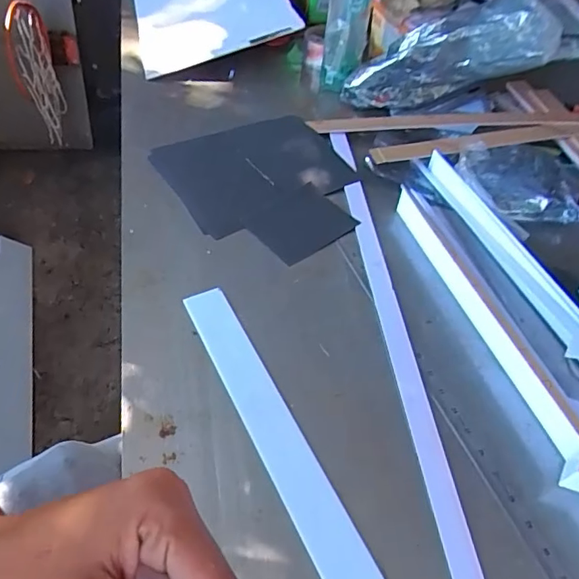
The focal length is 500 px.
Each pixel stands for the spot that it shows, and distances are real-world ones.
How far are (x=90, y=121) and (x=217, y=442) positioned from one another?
2.197 metres

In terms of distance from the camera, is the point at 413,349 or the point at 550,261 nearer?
the point at 413,349

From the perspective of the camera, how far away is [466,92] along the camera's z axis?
3.335 ft

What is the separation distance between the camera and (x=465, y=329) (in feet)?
2.125

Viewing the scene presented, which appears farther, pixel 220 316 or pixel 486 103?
pixel 486 103

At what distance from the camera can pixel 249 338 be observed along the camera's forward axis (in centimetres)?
62.3

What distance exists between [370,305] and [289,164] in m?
0.313

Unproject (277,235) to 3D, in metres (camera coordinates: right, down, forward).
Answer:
(-0.018, -0.081, 0.753)

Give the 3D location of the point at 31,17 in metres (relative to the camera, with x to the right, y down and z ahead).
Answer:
(-0.950, -1.002, 1.840)

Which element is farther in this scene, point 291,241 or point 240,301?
point 291,241

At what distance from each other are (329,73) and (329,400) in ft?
2.251

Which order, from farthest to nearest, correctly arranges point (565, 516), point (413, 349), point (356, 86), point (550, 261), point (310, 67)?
point (310, 67) > point (356, 86) > point (550, 261) > point (413, 349) > point (565, 516)

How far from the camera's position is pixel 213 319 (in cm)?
62.8

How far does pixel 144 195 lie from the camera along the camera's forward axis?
0.766 meters

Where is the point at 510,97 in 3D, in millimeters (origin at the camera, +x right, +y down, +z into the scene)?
(434, -377, 1007)

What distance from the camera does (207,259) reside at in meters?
0.696

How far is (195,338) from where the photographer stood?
61.0 centimetres

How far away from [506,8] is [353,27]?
25.5cm

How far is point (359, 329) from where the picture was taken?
618 millimetres

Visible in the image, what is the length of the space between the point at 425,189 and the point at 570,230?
0.223 metres

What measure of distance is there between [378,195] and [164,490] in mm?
693

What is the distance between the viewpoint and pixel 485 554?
49.1 centimetres

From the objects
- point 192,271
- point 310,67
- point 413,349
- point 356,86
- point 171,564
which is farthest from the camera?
point 310,67
